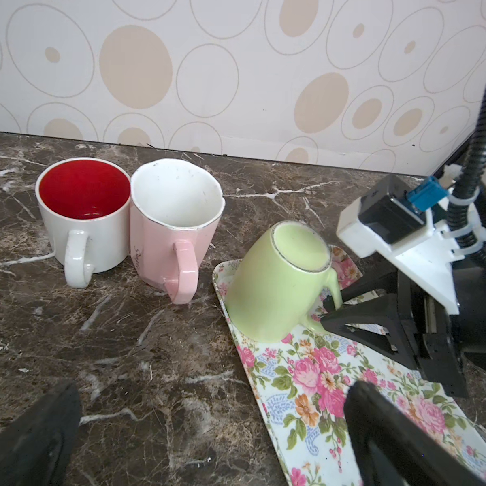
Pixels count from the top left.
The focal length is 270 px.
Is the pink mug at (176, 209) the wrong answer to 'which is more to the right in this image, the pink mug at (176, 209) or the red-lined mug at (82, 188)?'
no

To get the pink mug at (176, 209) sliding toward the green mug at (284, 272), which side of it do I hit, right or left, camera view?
left

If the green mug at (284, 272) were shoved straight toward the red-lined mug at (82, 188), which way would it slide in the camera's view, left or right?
left

